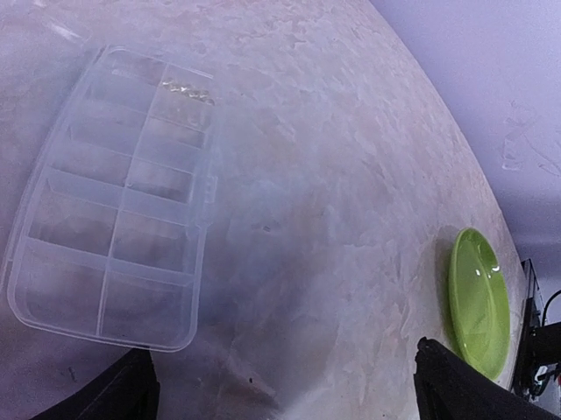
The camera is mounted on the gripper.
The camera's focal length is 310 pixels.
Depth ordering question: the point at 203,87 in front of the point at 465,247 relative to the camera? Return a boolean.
True
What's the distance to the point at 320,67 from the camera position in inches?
9.5 inches.
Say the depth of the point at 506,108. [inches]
17.0 inches.
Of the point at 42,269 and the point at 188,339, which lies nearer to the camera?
The point at 42,269.
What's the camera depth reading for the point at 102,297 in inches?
3.9 inches.
